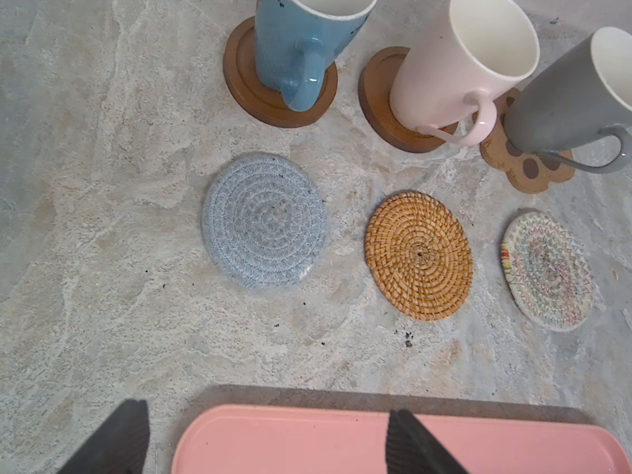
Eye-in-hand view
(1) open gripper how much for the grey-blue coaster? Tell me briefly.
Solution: 4.1 inches or so.
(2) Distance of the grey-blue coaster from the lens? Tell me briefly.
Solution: 12.2 inches from the camera.
